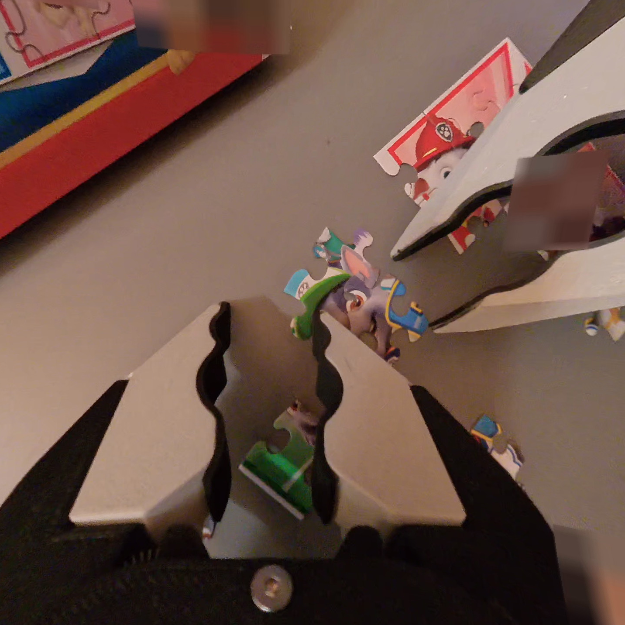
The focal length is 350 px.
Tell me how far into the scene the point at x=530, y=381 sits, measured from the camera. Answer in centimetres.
19.3 centimetres

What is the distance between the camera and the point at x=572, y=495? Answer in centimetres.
18.8 centimetres

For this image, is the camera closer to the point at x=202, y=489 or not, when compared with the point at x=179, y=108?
yes

